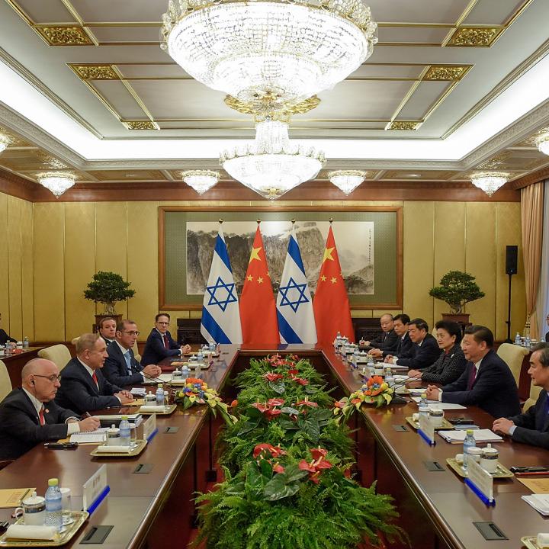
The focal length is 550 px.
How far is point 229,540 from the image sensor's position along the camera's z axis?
6.59ft

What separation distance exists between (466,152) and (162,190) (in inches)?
203

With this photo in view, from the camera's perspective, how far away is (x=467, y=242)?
32.6 feet

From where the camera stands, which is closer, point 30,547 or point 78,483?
point 30,547

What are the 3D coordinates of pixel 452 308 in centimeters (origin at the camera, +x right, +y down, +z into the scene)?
(304, 58, 941)

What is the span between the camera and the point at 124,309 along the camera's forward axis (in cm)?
988

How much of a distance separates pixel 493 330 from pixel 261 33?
330 inches

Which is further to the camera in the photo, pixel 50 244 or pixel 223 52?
pixel 50 244

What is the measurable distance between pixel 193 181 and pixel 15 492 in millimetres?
6487

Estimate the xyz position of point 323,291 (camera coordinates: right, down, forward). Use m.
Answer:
(0.81, 0.28, 9.09)

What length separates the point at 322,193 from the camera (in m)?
9.88

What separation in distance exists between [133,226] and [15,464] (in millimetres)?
7676

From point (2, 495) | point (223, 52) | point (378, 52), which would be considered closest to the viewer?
point (2, 495)

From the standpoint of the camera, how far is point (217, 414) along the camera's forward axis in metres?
4.45

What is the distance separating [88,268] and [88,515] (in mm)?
8494

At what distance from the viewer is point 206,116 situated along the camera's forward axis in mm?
7066

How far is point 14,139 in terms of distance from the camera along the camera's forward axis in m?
6.50

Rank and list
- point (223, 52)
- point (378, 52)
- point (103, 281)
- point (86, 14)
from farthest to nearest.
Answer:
point (103, 281) > point (378, 52) > point (86, 14) > point (223, 52)

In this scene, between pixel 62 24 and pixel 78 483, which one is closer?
pixel 78 483

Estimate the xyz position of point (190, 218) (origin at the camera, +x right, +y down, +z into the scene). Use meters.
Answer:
(-1.52, -1.01, 9.94)

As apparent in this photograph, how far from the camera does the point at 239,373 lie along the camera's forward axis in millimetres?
6449

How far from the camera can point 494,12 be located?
4.24 m

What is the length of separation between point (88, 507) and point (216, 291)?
6514 millimetres
